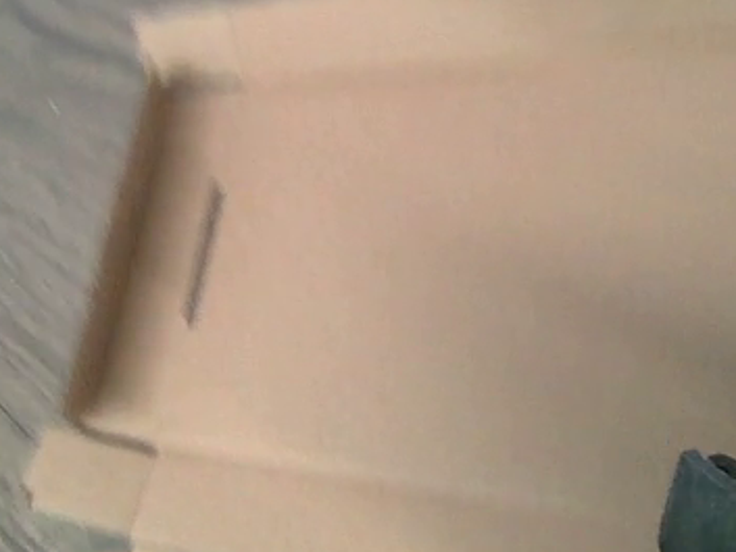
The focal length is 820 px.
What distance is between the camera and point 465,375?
9.12 inches

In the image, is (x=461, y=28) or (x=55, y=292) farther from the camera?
(x=55, y=292)

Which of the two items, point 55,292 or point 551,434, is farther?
point 55,292

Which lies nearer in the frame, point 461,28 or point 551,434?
point 551,434

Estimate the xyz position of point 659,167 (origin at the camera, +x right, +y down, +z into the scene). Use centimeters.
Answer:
(8.0, -3.0, 23.0)

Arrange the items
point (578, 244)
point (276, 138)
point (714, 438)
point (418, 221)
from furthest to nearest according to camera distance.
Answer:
1. point (276, 138)
2. point (418, 221)
3. point (578, 244)
4. point (714, 438)

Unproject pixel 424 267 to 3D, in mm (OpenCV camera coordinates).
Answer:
(17, -3, 247)

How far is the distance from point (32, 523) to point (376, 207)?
0.157 meters

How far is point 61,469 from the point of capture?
0.873 feet

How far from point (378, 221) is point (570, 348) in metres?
0.071

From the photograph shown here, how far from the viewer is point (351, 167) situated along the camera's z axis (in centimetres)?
26.8

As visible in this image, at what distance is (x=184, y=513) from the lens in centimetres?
25.1

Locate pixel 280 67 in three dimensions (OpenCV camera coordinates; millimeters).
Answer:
(-32, -77, 294)

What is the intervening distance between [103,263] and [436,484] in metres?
0.136

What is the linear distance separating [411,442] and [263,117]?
0.422 ft

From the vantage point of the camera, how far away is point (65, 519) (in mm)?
264

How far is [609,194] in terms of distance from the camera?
233mm

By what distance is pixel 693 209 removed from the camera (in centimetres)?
22.3

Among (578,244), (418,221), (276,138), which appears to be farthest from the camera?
(276,138)

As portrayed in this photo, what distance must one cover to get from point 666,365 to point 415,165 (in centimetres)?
9.5

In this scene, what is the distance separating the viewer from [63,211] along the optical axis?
313mm

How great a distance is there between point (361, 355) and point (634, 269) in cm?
8.0

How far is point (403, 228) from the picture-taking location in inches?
9.98
